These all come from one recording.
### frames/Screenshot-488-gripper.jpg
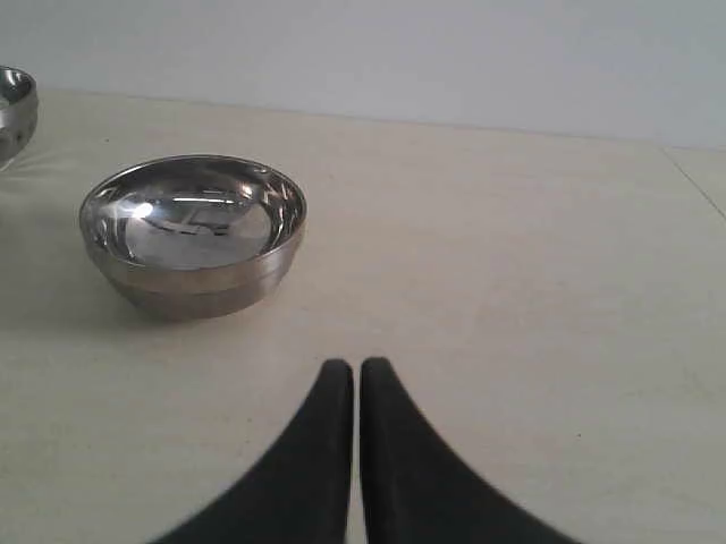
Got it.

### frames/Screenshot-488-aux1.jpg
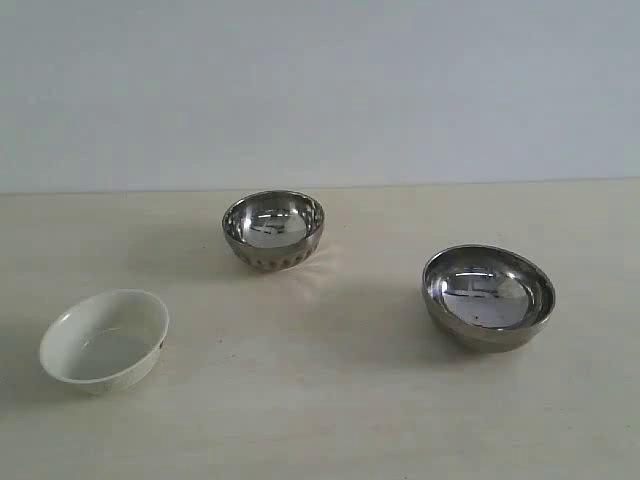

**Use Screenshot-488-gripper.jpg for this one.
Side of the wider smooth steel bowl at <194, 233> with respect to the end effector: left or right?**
left

